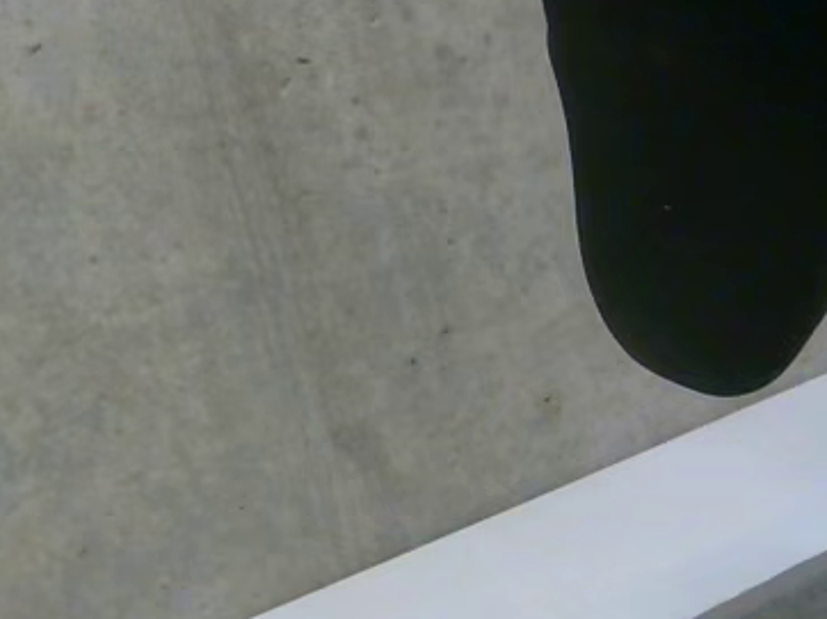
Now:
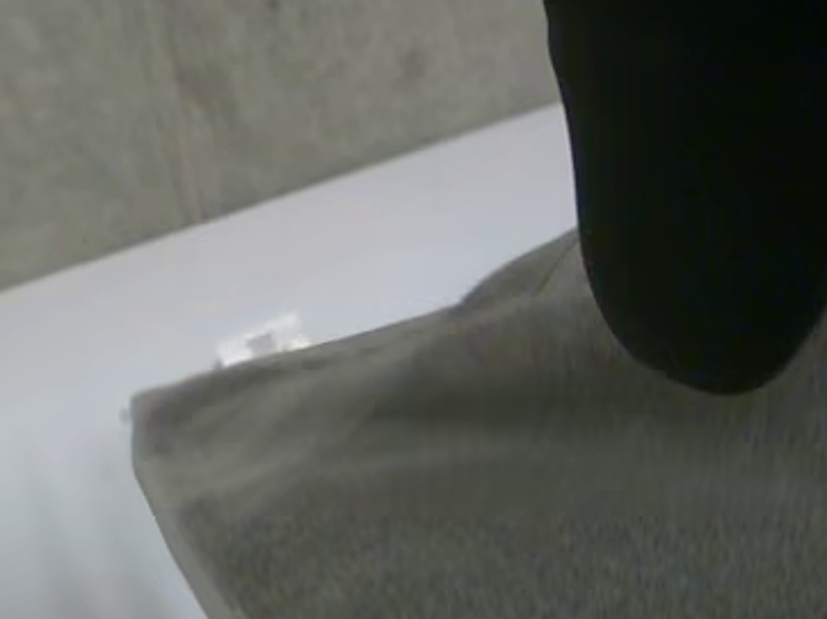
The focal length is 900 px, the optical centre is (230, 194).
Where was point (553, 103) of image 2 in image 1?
[691, 428]
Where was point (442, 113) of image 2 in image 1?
[581, 448]
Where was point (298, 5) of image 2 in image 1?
[436, 362]
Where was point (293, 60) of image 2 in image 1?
[435, 411]
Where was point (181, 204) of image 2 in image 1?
[340, 554]
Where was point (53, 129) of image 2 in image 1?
[223, 491]
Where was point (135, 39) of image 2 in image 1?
[293, 406]
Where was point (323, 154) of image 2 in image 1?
[470, 496]
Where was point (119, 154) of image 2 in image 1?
[282, 510]
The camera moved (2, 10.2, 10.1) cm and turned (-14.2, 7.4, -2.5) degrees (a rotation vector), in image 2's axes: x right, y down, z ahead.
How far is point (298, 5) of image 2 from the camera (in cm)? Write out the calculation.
Match in image 1: (436, 362)
Lens distortion: small
Without the rotation = (436, 362) rotated by (14.2, -7.4, 2.5) degrees = (311, 142)
Disparity in y = 142 - 5 = 137 px
Pixels from centre = 142 - 194 = -52 px
Depth = (focal length * move down - pixels from centre * move ahead) / disparity = (900 * 10.2 - (-52) * 10.1) / 137 = (9180 - (-525.2)) / 137 = 9705.2 / 137 = 70.8 cm
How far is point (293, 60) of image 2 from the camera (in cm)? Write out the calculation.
Match in image 1: (435, 411)
Lens distortion: small
Without the rotation = (435, 411) rotated by (14.2, -7.4, 2.5) degrees = (307, 187)
Disparity in y = 187 - 60 = 127 px
Pixels from centre = 187 - 194 = -7 px
Depth = (focal length * move down - pixels from centre * move ahead) / disparity = (900 * 10.2 - (-7) * 10.1) / 127 = (9180 - (-70.7)) / 127 = 9250.7 / 127 = 72.8 cm
